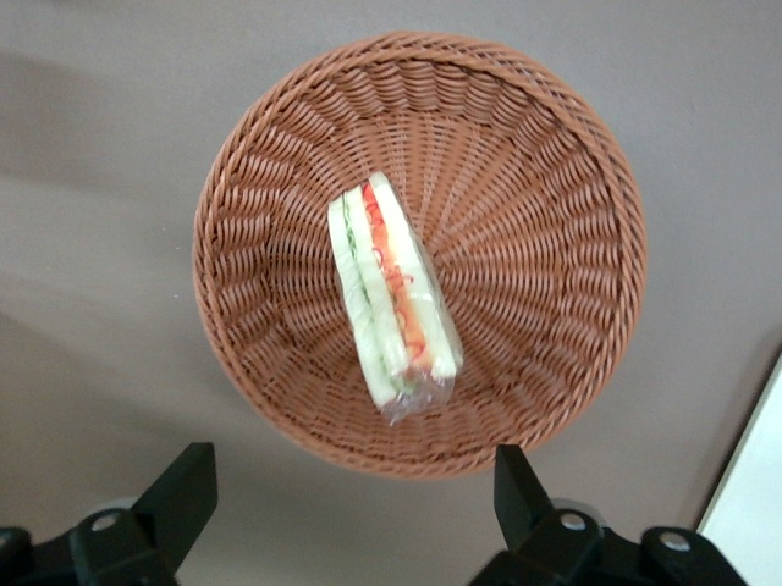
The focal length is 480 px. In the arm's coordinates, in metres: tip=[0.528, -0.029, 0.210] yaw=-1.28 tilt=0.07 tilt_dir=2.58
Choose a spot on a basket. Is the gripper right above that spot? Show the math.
Basket: at (511, 177)
Where the gripper would land: (379, 361)
Error right in the image ≈ 0.085 m
Error up in the image ≈ 0.098 m
Image right, in the arm's axes = (cos(yaw), sin(yaw)) = (cos(-1.28), sin(-1.28)) = (0.287, -0.958)
Image up, in the arm's axes = (-sin(yaw), cos(yaw)) = (0.958, 0.287)
Move = error right × image right + error up × image up = 0.085 × (0.287, -0.958) + 0.098 × (0.958, 0.287) = (0.118, -0.053) m
Target = tip + move = (0.528, -0.029) + (0.118, -0.053) = (0.646, -0.082) m
Distance to move = √(0.118² + (-0.053)²) = 0.129 m
Lined up (within 0.02 m)? 0.129 ≥ 0.02, so no
